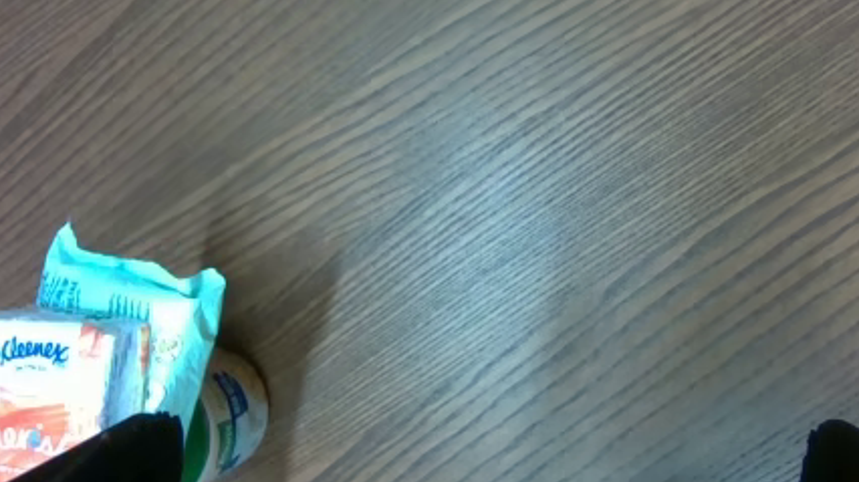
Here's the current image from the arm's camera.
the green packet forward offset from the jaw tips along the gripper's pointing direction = 145 mm
